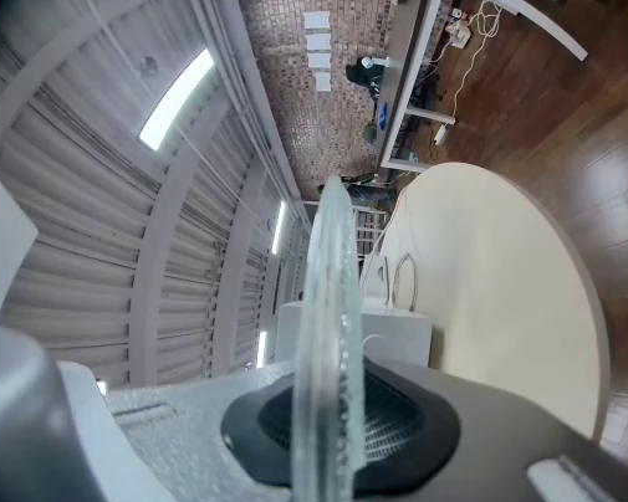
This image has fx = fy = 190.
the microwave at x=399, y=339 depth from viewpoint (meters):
0.22
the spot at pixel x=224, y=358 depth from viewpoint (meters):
2.62
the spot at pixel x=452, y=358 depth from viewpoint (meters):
0.18
